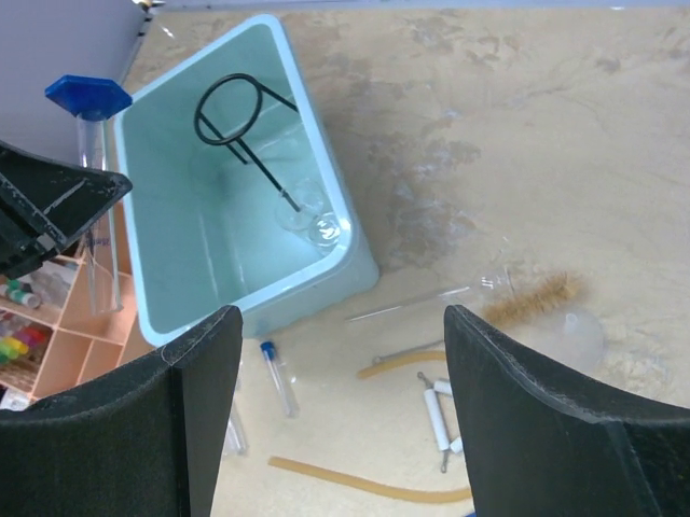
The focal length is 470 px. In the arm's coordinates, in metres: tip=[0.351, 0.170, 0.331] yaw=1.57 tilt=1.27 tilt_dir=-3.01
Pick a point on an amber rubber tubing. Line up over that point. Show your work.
Amber rubber tubing: at (416, 495)
Where the gripper would land: (479, 391)
Error right in the picture ≈ -0.064 m
Error up in the picture ≈ -0.090 m
Picture right, in the arm's axes = (cos(yaw), sin(yaw)) = (cos(1.57), sin(1.57)) = (0.001, 1.000)
Picture up, in the arm's axes = (-sin(yaw), cos(yaw)) = (-1.000, 0.001)
Move = error right × picture right + error up × picture up = -0.064 × (0.001, 1.000) + (-0.090) × (-1.000, 0.001) = (0.090, -0.064) m
New position = tip + move = (0.351, 0.170) + (0.090, -0.064) = (0.441, 0.106) m
Distance to move = √(0.090² + (-0.064)²) = 0.110 m
Lined up before the move (within 0.02 m)? 0.110 ≥ 0.02, so no
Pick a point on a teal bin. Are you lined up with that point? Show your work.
Teal bin: at (251, 250)
Where the gripper would land: (479, 391)
Error right in the picture ≈ -0.253 m
Error up in the picture ≈ 0.173 m
Picture right, in the arm's axes = (cos(yaw), sin(yaw)) = (cos(1.57), sin(1.57)) = (0.001, 1.000)
Picture up, in the arm's axes = (-sin(yaw), cos(yaw)) = (-1.000, 0.001)
Move = error right × picture right + error up × picture up = -0.253 × (0.001, 1.000) + 0.173 × (-1.000, 0.001) = (-0.173, -0.253) m
New position = tip + move = (0.351, 0.170) + (-0.173, -0.253) = (0.178, -0.083) m
Distance to move = √((-0.173)² + (-0.253)²) = 0.306 m
Lined up (within 0.02 m)? 0.306 ≥ 0.02, so no
